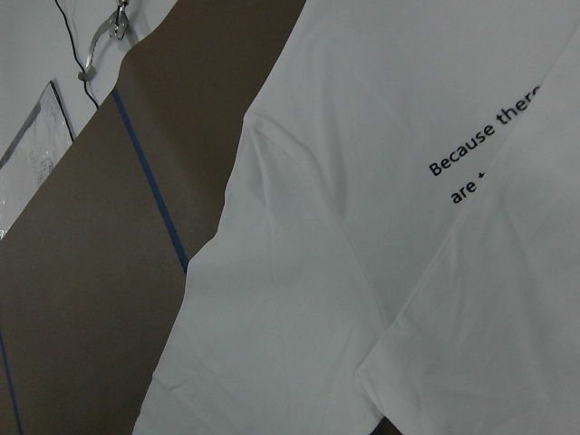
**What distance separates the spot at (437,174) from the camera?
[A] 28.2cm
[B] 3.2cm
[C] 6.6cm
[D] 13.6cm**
[A]

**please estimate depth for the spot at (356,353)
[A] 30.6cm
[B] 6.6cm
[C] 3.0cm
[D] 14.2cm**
[A]

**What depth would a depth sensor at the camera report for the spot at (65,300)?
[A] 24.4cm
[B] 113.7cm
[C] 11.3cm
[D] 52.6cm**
[D]

